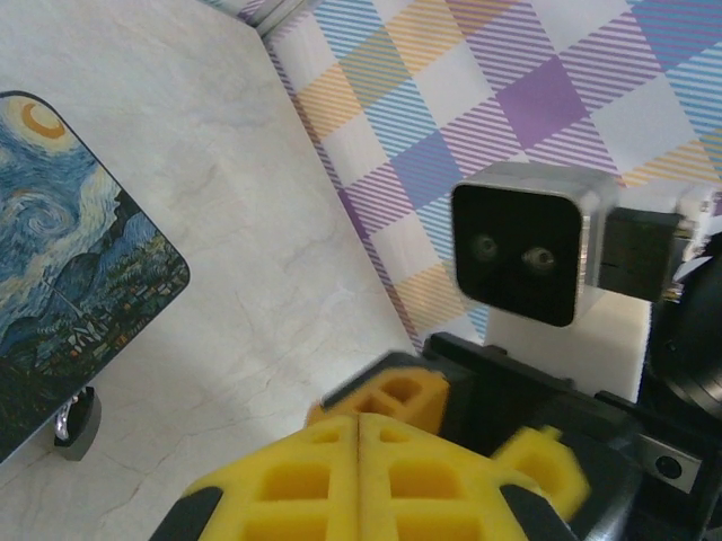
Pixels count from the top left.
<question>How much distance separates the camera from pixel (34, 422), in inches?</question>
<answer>6.6</answer>
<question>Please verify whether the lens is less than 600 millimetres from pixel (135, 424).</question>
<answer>yes</answer>
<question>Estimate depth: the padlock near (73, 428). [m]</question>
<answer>0.219</answer>
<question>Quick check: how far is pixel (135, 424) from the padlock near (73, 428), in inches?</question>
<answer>2.3</answer>
